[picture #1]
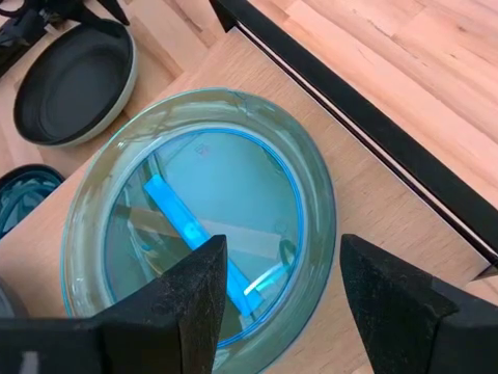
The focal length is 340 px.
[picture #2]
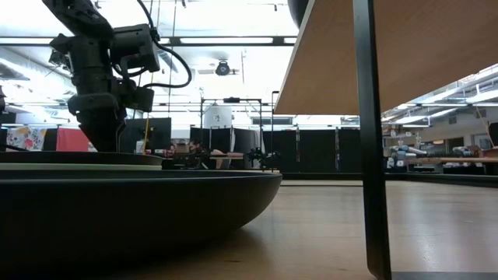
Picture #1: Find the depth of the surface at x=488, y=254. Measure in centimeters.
About 13.3 centimetres from the camera.
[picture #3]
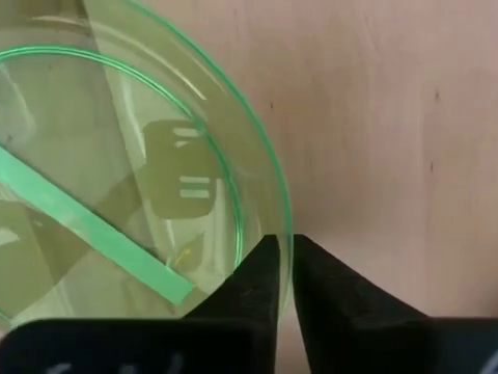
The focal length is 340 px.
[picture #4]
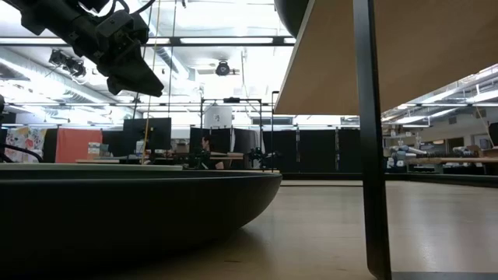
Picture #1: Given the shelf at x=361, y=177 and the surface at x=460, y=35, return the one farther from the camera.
The surface at x=460, y=35, by depth.
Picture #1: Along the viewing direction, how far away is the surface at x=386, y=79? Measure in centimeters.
It's roughly 33.0 centimetres from the lens.
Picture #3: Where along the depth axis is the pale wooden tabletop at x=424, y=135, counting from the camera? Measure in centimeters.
Roughly 9.7 centimetres.
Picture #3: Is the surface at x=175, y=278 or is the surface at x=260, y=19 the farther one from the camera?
It's the surface at x=175, y=278.
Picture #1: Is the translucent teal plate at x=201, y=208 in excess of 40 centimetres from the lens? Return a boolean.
false
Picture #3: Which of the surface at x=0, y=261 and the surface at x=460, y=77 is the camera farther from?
The surface at x=0, y=261 is deeper.
